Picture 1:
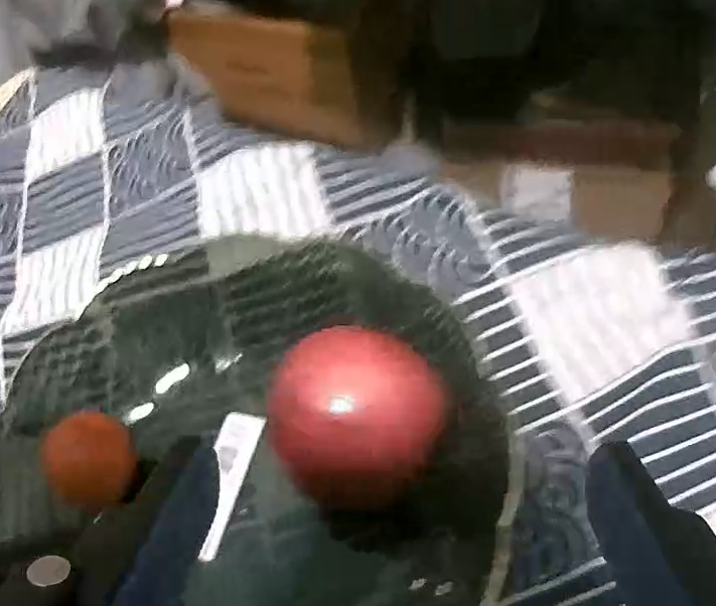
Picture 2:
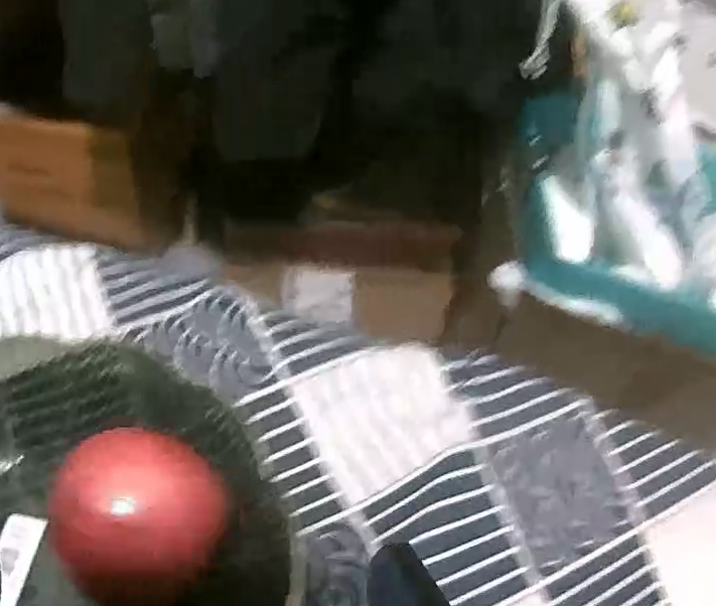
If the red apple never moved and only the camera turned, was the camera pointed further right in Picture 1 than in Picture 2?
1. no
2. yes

1

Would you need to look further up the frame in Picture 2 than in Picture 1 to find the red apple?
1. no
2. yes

1

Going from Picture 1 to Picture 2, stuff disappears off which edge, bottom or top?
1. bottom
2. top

1

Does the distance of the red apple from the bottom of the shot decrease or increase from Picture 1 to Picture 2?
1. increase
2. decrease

2

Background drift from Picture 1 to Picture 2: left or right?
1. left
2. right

1

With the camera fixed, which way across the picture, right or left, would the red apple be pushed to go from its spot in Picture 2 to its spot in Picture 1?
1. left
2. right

2

